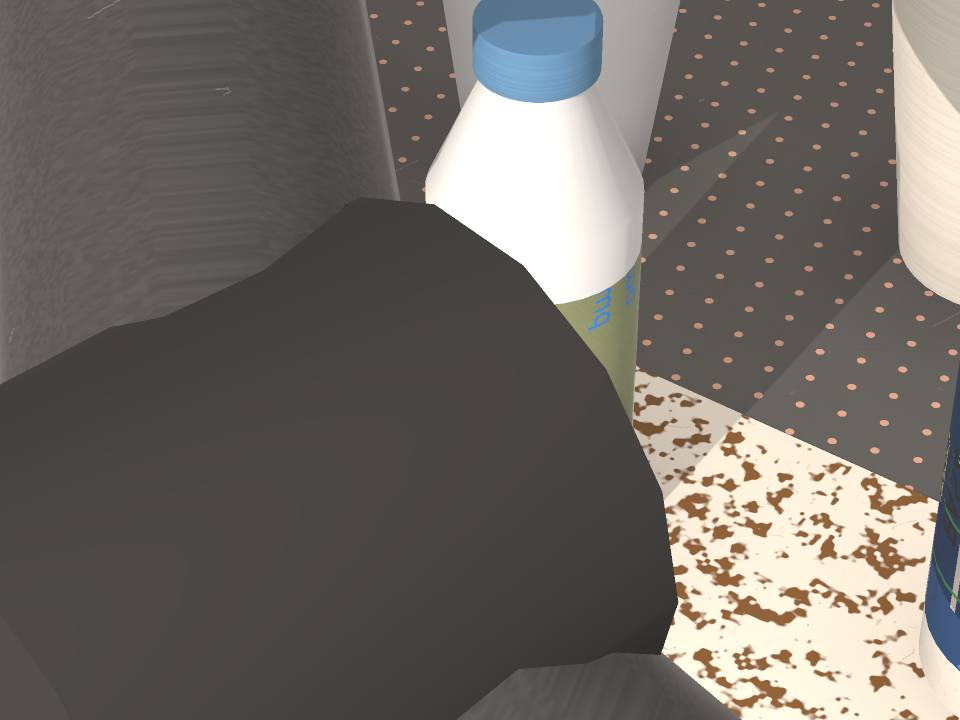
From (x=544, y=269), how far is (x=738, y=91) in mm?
255

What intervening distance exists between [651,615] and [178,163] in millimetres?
93

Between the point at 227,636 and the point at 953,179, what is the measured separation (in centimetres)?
48.0

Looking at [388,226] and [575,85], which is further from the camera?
[575,85]

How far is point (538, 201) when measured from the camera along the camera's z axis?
2.170 ft

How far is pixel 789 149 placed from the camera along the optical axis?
0.882m

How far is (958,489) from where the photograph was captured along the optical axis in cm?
66.8

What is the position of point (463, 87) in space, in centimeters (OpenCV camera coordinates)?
(-0.5, -8.1, 84.3)

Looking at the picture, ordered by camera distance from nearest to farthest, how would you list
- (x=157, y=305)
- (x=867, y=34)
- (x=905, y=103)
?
(x=157, y=305), (x=905, y=103), (x=867, y=34)

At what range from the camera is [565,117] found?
65.7 centimetres

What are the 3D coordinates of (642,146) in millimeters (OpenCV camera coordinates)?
(49, -64, 856)

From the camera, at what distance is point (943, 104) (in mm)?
778

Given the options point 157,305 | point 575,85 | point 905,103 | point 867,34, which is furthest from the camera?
point 867,34

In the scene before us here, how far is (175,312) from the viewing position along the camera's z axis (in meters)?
0.388

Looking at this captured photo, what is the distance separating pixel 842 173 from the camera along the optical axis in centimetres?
87.3

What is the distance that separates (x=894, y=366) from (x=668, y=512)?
90mm

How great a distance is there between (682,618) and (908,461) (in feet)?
0.289

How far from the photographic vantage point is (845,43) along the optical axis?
3.039ft

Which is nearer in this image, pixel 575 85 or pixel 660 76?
pixel 575 85

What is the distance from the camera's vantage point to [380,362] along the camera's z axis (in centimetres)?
37.4

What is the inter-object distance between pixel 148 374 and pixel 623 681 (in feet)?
0.255

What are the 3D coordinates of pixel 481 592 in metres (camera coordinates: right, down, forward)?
(0.000, 0.030, 0.370)

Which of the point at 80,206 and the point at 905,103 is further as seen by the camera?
the point at 905,103
